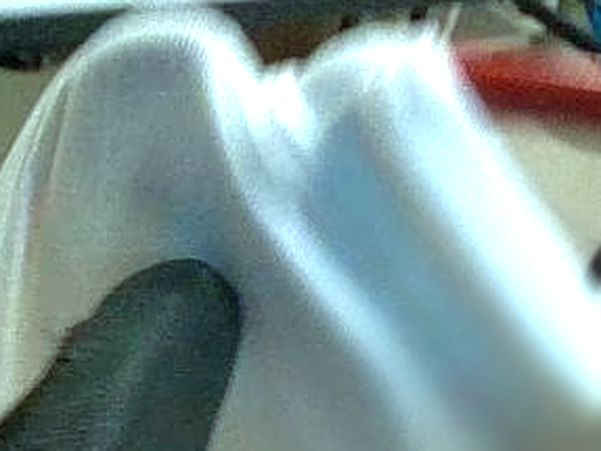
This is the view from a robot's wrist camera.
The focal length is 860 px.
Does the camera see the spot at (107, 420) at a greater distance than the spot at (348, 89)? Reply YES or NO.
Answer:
NO
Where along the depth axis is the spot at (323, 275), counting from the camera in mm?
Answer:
98 mm
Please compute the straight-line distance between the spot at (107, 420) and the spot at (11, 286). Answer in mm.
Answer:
53 mm
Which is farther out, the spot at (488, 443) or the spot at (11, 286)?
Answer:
the spot at (11, 286)
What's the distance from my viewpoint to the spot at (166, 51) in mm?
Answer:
98 mm
